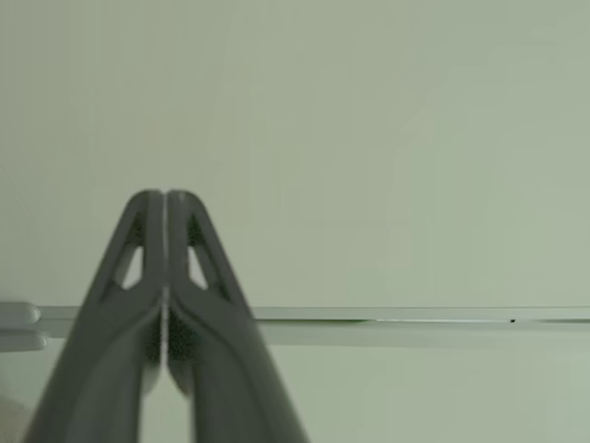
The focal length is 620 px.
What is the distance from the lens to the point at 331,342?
96.0 centimetres

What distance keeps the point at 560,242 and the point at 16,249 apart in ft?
2.30

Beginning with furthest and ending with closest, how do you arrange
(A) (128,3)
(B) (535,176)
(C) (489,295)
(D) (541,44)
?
(C) (489,295)
(B) (535,176)
(D) (541,44)
(A) (128,3)

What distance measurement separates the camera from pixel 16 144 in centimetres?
68.3

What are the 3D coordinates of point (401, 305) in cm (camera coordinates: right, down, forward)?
(14.2, 11.4, 92.0)

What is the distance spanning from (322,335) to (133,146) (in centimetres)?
41.6

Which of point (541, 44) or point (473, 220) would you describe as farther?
point (473, 220)

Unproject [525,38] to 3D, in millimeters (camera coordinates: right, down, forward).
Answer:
(229, -187, 679)

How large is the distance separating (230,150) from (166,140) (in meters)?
0.08

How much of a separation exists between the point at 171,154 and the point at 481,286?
1.506 ft

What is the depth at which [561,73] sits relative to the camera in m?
0.71

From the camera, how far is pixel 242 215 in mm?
791

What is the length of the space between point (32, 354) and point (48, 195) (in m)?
0.31

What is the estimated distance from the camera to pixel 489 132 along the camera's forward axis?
0.75m

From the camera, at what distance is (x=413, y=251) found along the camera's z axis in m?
0.86

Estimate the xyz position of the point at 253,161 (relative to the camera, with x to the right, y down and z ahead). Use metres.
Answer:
(-0.049, -0.071, 0.741)

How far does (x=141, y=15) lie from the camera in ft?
2.00

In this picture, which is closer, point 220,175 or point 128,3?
point 128,3

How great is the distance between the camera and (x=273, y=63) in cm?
66.6

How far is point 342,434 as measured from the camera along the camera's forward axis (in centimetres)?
109.2

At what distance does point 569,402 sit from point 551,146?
0.50 m

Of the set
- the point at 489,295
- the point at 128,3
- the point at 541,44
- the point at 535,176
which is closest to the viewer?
the point at 128,3
